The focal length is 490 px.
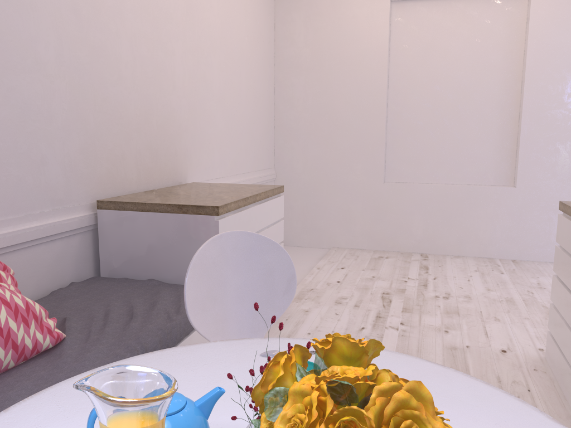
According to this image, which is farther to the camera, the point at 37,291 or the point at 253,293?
the point at 37,291

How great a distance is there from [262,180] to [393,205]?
1.34 meters

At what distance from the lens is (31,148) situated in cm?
208

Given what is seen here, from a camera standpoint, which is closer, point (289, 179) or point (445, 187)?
point (445, 187)

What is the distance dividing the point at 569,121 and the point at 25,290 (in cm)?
449

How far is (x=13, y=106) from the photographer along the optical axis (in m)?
1.98

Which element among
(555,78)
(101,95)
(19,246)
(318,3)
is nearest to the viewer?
(19,246)

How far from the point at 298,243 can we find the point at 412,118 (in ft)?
5.74

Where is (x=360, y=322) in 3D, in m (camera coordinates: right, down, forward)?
(0.47, 0.69, 3.12)

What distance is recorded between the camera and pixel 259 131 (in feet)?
15.7

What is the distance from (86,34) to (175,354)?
5.93ft

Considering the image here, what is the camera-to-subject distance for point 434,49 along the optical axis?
4.80 m

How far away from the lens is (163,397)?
0.53 m

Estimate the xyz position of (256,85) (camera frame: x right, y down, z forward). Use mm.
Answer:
(-270, -1209, 4650)

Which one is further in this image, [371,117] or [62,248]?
[371,117]

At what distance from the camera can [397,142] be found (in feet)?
16.5

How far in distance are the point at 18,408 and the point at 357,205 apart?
4.35 meters

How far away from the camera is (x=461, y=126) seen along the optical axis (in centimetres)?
483

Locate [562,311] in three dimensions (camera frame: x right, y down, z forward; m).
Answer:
(1.32, 0.47, 2.35)

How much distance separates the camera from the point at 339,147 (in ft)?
16.6

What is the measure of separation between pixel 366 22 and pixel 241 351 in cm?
430

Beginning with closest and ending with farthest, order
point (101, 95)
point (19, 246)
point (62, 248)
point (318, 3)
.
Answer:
point (19, 246)
point (62, 248)
point (101, 95)
point (318, 3)

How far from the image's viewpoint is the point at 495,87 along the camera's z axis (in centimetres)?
470
